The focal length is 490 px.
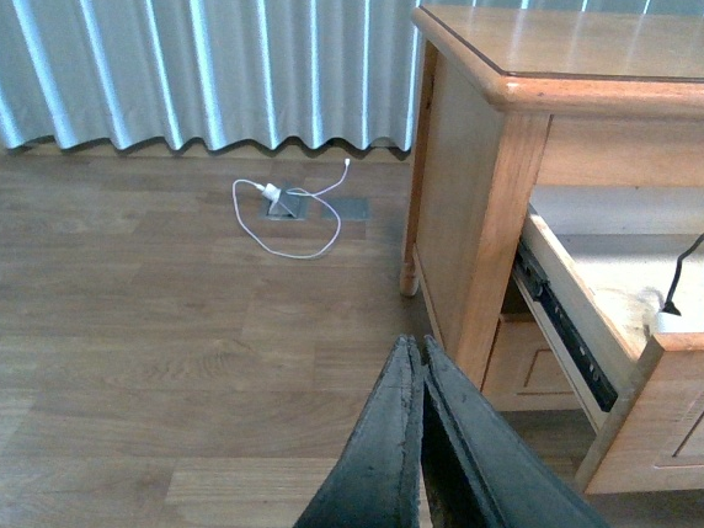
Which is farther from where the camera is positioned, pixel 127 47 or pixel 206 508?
pixel 127 47

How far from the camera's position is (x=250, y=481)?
63.7cm

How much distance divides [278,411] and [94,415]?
269 millimetres

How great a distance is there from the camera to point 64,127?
1427 millimetres

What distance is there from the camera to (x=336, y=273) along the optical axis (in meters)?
1.021

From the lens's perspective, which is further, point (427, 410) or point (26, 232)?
point (26, 232)

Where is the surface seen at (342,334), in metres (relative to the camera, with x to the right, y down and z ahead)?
(-0.016, 0.125, 0.875)

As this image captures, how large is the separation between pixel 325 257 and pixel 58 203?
718 mm

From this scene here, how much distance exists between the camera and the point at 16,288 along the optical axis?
0.959 meters

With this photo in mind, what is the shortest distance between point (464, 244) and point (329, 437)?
355 mm

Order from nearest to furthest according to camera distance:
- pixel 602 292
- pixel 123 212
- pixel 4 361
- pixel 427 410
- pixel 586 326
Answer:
pixel 427 410 < pixel 586 326 < pixel 602 292 < pixel 4 361 < pixel 123 212

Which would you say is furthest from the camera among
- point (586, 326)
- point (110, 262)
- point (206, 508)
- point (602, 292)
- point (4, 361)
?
point (110, 262)

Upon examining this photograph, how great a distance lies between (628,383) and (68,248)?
1.114 metres

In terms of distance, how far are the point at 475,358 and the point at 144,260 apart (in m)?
0.780

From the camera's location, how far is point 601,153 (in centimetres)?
39.2

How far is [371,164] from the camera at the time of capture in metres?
1.498

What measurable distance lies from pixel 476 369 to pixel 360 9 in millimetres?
1100

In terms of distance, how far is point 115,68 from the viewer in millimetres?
1351

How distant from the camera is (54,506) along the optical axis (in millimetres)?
607

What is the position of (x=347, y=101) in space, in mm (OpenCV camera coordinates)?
(-12, -480, 1446)

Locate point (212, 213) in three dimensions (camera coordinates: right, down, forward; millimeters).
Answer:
(-345, -125, 1219)

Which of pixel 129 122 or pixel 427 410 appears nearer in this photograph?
pixel 427 410

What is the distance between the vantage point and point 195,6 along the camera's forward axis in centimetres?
124.4
